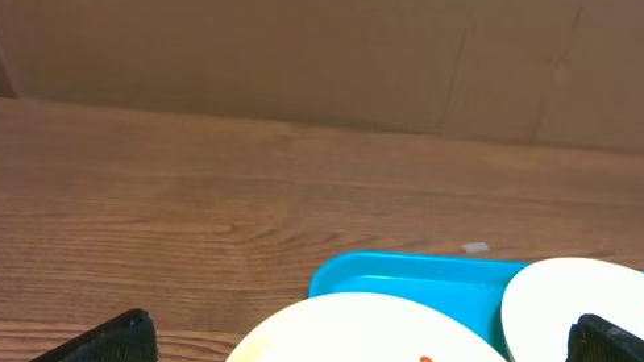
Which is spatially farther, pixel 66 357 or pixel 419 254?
pixel 419 254

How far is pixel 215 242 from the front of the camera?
38.3 centimetres

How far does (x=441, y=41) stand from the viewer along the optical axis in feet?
1.805

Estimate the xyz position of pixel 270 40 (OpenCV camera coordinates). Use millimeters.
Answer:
(-66, -186, 575)

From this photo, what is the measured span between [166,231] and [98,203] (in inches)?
3.24

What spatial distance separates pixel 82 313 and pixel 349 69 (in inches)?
16.54

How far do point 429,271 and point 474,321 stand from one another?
5.4 centimetres

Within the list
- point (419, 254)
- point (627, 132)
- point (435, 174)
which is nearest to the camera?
point (419, 254)

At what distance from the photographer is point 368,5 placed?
21.14 inches

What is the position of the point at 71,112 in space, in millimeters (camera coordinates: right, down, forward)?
(-327, -90, 595)

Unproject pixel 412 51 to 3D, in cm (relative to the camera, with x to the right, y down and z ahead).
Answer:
(12.2, -17.2, 56.2)

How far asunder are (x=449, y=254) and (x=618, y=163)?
380 millimetres

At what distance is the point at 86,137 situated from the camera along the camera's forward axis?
53.9 cm

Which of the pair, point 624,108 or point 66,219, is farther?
point 624,108

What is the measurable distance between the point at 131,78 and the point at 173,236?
1.094ft

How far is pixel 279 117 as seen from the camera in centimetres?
63.5

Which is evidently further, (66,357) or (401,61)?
(401,61)

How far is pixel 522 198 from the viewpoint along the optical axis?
48.2 cm

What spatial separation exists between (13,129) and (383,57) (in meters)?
0.462

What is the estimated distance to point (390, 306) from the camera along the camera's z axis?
0.283m

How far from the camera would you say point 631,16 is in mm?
515

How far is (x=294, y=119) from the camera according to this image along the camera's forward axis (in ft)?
2.075

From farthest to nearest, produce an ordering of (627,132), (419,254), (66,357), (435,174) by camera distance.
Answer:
(627,132), (435,174), (419,254), (66,357)
